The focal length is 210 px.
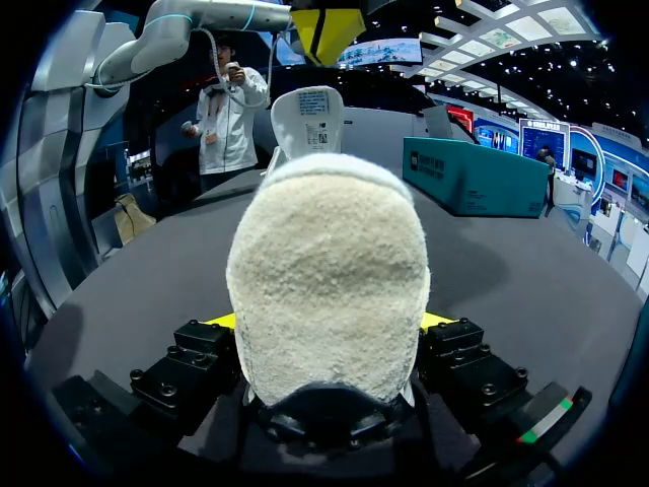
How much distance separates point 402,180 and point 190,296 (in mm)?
657

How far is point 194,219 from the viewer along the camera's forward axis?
36.2cm

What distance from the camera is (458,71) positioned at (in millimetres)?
3951

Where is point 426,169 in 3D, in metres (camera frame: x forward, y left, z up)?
(0.482, -0.243, 0.160)

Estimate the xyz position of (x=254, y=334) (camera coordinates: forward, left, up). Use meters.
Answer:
(0.059, 0.023, -0.031)

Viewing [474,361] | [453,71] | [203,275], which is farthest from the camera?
[453,71]

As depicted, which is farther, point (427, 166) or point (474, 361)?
point (427, 166)

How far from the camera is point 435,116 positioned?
71.1 cm

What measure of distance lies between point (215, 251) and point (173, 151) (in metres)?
2.931

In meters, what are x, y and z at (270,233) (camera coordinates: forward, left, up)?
(0.056, 0.016, 0.000)

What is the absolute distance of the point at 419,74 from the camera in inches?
163.93

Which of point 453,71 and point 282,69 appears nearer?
point 282,69

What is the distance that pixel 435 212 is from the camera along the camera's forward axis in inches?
14.69

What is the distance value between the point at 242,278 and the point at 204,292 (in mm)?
159

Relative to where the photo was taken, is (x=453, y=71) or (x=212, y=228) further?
(x=453, y=71)

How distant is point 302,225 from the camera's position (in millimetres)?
54

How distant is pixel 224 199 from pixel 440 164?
19.97 inches

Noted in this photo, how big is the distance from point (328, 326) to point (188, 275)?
0.218m

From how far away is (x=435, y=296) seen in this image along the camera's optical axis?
173 millimetres

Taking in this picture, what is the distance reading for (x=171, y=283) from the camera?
0.609 ft

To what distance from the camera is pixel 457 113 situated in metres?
4.346

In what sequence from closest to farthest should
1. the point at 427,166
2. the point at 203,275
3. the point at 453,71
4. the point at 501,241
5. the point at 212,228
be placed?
the point at 203,275
the point at 501,241
the point at 212,228
the point at 427,166
the point at 453,71

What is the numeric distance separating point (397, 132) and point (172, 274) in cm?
265.1
